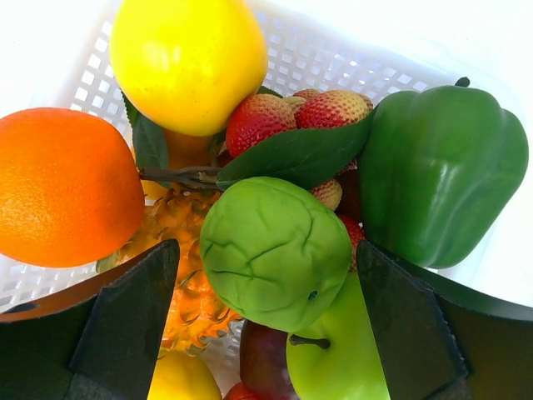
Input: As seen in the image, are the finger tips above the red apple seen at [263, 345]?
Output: Yes
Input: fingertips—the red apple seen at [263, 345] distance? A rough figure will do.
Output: Approx. 10 cm
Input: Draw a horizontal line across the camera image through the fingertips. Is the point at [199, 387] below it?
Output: Yes
